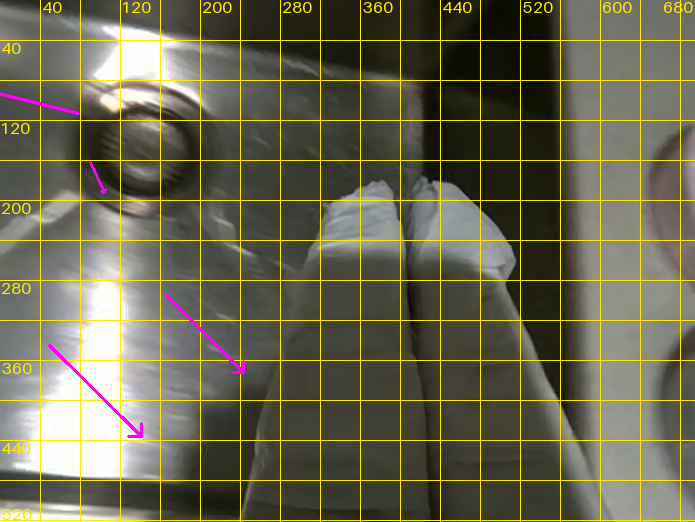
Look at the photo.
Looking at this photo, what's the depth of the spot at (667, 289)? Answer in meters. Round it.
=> 0.43 m.
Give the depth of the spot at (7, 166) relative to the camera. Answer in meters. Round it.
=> 0.58 m.
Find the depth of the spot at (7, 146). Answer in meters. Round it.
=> 0.58 m.
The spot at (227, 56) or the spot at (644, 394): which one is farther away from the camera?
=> The spot at (227, 56).
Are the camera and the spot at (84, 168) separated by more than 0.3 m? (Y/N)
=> Y.
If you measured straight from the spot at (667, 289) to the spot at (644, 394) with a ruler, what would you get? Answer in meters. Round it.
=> 0.06 m.
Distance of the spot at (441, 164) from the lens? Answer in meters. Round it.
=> 0.63 m.
